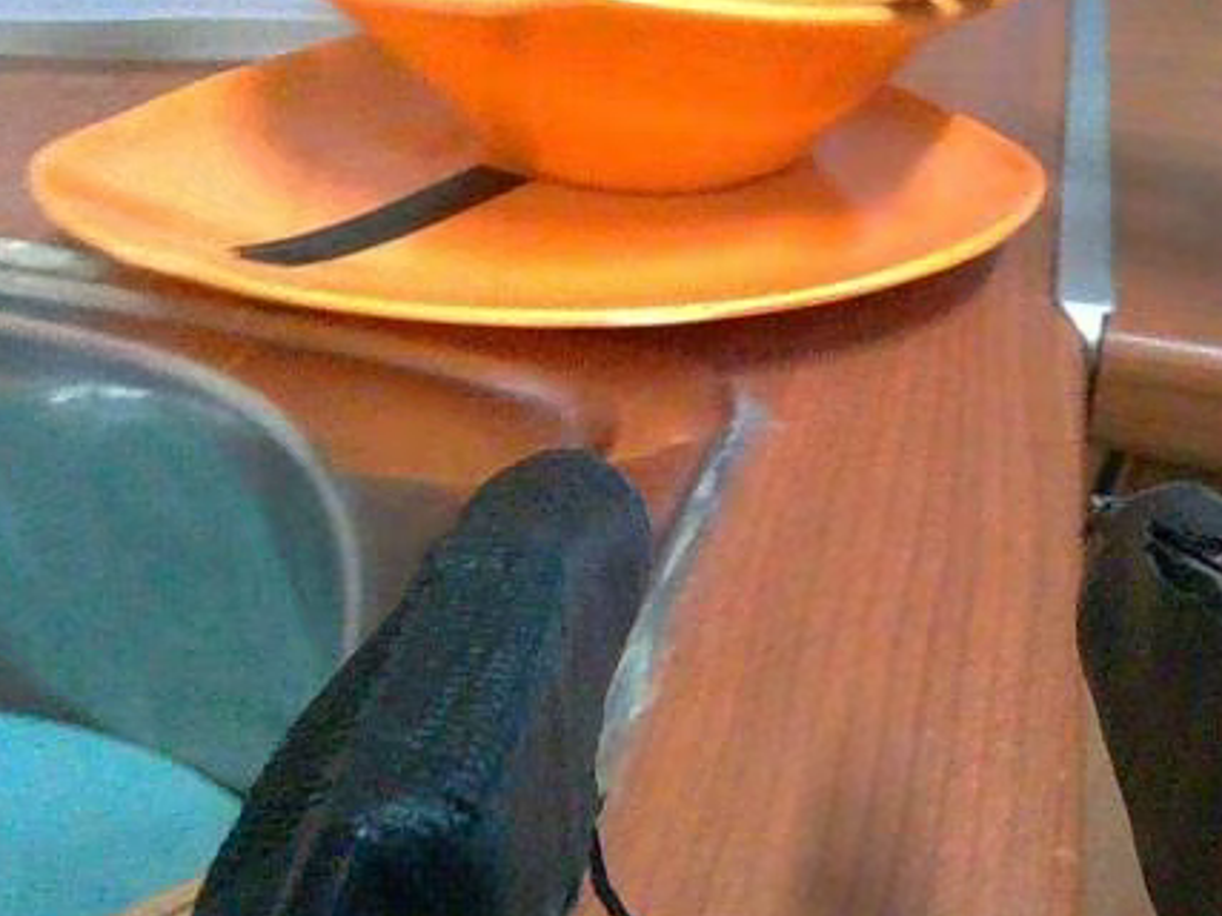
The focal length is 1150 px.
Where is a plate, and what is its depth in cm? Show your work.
Position in the image: (548, 221)
Endpoints: (40, 149), (1009, 237)
Apparent size = sqrt((1009 - 40)**2 + (237 - 149)**2) = 973 px
True size ~ 22.1 cm
Depth = focal length * true size / apparent size = 1150 * 22.1 / 973 = 26.1 cm
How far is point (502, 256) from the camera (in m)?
0.26
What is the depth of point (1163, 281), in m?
0.29
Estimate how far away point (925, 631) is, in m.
0.18
